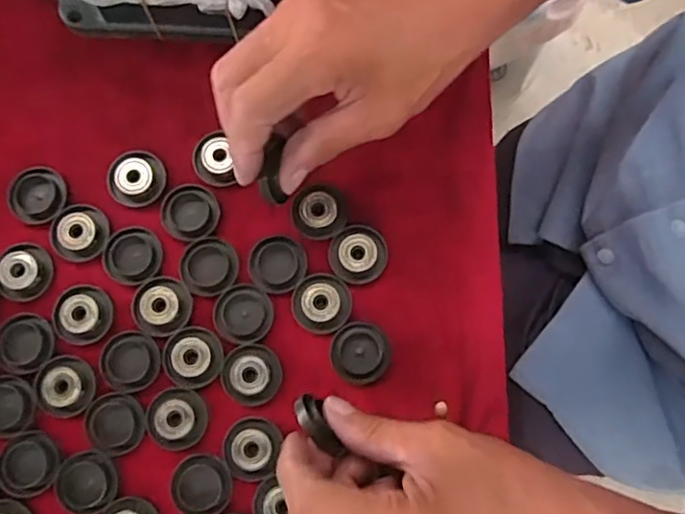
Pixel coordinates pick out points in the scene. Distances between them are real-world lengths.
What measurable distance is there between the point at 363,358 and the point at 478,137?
0.492 ft

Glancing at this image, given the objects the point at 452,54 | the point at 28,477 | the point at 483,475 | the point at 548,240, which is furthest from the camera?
the point at 548,240

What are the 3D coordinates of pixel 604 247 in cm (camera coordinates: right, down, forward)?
(17.8, -0.6, 42.1)

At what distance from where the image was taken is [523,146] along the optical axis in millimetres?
539

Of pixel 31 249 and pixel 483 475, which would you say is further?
pixel 31 249

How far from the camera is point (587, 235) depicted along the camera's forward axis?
17.20 inches

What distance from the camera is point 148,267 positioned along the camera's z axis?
0.352 m

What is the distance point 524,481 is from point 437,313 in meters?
0.113

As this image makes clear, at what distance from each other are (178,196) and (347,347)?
132 mm

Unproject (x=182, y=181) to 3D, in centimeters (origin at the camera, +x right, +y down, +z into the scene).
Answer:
(-9.4, -4.4, 36.4)

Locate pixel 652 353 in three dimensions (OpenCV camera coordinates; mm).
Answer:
(217, 67, 433)

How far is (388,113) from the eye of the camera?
291 mm

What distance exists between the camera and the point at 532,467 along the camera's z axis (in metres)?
0.276

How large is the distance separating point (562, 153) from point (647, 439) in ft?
0.742

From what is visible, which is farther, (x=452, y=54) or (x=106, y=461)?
(x=106, y=461)

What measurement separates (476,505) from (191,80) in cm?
28.4

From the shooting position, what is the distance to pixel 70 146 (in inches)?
14.73

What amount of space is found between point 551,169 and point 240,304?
29.4 cm

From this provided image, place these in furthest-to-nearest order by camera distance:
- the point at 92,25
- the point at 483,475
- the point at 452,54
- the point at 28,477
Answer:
the point at 92,25 → the point at 28,477 → the point at 452,54 → the point at 483,475

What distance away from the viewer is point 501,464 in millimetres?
271

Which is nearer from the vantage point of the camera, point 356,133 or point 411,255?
point 356,133

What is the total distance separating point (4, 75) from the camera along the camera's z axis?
0.387 metres

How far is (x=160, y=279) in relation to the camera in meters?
0.351
